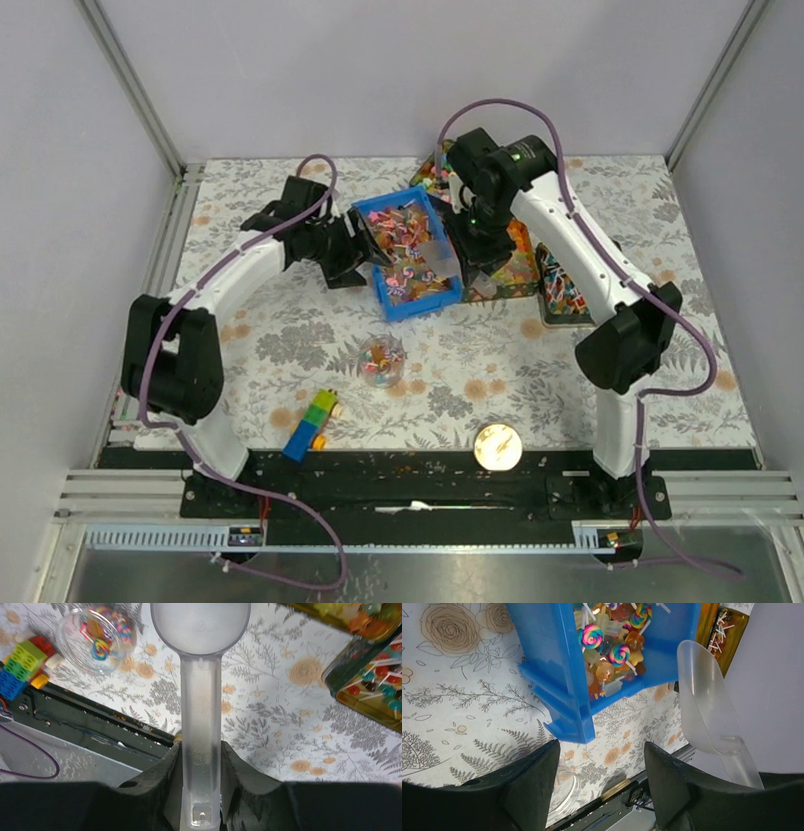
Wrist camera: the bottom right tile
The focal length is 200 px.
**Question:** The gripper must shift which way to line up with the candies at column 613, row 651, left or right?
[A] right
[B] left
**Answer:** A

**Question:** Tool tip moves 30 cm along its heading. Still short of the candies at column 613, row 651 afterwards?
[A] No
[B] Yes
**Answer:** A

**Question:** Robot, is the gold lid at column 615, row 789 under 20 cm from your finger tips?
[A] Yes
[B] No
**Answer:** B

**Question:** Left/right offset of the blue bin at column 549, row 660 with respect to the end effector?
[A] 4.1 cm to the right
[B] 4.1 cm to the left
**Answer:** B

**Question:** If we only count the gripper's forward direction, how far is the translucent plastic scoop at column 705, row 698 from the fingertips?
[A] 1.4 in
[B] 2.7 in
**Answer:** B

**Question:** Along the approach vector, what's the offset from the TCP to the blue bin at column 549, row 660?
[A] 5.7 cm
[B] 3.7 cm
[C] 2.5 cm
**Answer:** A

